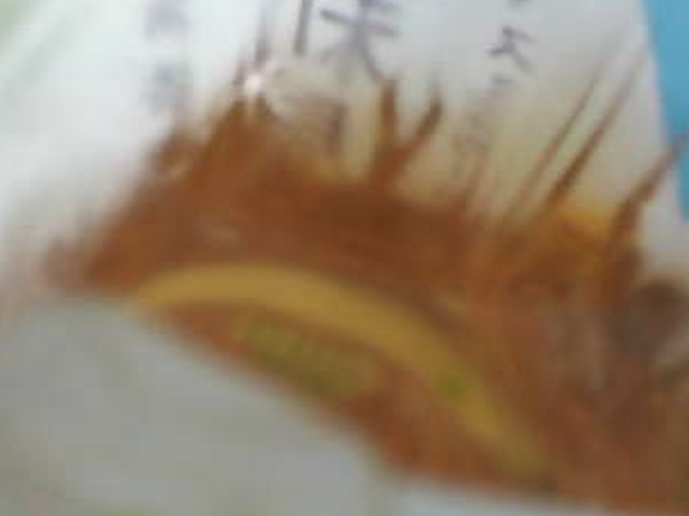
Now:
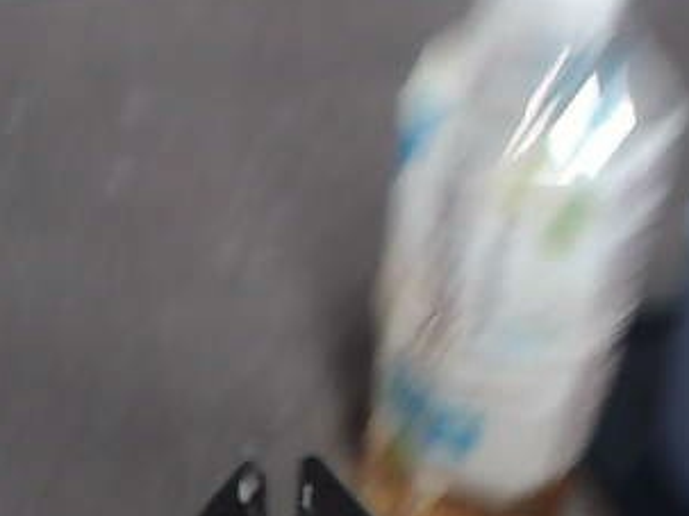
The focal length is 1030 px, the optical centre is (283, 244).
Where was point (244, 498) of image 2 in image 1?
on the gripper
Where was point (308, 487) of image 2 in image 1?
on the gripper
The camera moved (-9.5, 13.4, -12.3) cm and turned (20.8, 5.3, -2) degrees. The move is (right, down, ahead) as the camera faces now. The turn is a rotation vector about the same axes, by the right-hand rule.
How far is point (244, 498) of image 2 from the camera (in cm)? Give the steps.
In image 1: it moves with the camera, so can't triangulate
Depth ≈ 10.9 cm
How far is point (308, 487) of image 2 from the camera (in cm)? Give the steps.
In image 1: it moves with the camera, so can't triangulate
Depth ≈ 11.2 cm
